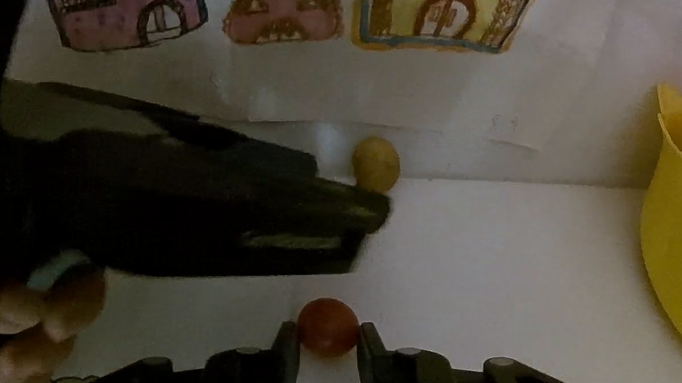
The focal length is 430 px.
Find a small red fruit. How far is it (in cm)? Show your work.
Location: (327, 327)
Opposite edges: (328, 298), (328, 358)
Size in the image = 358 − 298 = 60 px
Real size ≈ 2.1 cm
Distance = focal length × real size ÷ size in the image = 430 × 2.1 ÷ 60 = 15.1 cm
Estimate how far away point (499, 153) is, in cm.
24.4
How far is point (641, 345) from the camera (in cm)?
19.0
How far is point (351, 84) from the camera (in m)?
0.192
